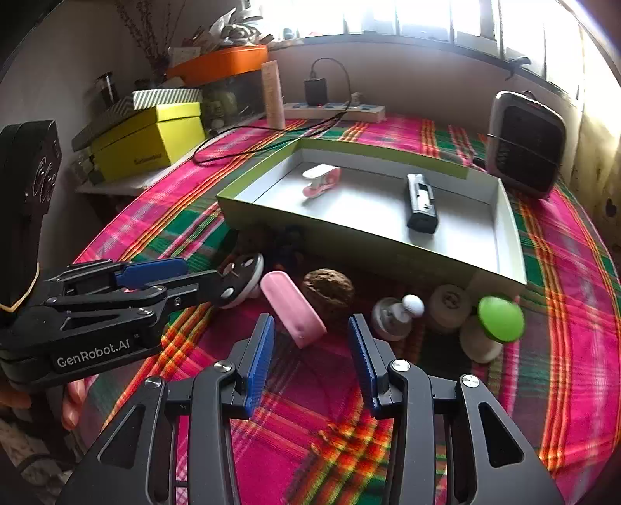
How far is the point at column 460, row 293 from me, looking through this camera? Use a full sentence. The distance from the camera to the point at column 460, row 293 comes out to 0.123 meters.
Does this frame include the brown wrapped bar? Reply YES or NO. NO
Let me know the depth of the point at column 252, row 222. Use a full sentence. The distance from the camera to the point at column 252, row 222 comes out to 0.187 meters.
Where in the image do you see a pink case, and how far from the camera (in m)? column 293, row 309, 0.126 meters
